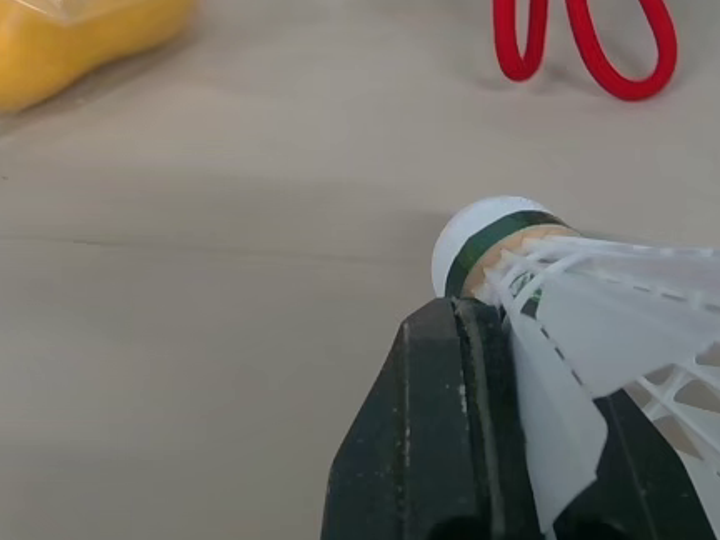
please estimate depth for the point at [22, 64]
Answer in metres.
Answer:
Approximately 0.185 metres.
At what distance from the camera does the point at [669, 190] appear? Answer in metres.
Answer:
It's roughly 0.134 metres from the lens.
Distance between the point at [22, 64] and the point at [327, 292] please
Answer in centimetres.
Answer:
Best guess: 12.0 centimetres.
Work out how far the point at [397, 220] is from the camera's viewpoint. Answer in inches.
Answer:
Estimated at 5.5 inches.
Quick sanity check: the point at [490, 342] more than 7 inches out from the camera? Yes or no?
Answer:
no
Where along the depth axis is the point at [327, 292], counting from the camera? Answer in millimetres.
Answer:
128 millimetres or so.
